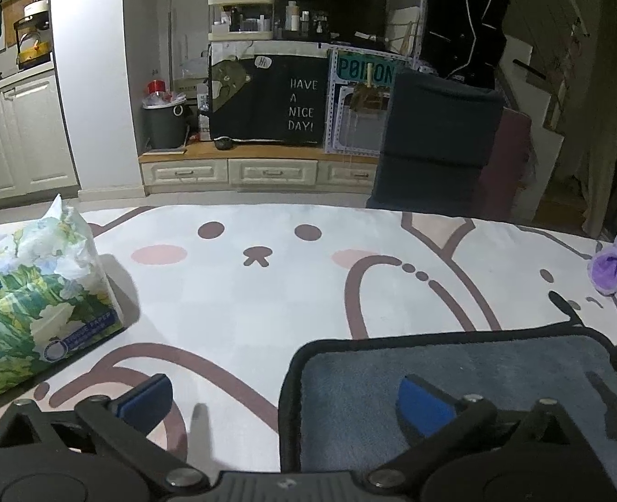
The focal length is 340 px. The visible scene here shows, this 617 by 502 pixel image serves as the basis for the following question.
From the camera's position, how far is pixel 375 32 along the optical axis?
1.784 metres

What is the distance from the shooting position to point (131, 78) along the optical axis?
58.28 inches

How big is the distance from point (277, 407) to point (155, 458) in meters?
0.128

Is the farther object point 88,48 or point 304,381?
point 88,48

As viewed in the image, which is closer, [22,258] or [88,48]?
[22,258]

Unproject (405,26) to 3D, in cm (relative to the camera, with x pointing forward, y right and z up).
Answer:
(153.6, 54.1, 123.9)

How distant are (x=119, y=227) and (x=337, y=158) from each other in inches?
64.72

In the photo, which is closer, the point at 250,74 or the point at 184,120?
the point at 250,74

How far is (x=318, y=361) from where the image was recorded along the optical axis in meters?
0.194

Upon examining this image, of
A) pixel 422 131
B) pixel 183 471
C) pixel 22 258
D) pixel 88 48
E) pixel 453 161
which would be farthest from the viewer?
pixel 88 48

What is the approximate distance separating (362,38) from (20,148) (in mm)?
2166

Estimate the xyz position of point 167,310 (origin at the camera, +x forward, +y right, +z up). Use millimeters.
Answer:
(227, -100, -40)

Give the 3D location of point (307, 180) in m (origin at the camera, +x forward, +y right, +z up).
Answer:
(1.901, -0.002, 0.396)

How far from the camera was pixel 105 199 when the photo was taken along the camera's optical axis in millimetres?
1815

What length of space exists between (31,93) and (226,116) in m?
1.203

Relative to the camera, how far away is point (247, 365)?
0.652 feet

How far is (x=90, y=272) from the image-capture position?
17.2 centimetres

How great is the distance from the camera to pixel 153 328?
0.699 ft

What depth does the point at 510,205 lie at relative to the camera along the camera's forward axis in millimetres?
1825

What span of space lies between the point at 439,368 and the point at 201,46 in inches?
87.40

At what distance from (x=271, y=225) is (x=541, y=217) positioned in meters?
2.591

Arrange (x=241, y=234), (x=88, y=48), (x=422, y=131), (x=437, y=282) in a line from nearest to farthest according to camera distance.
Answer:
(x=437, y=282), (x=241, y=234), (x=422, y=131), (x=88, y=48)

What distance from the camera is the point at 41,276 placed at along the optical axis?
153 millimetres
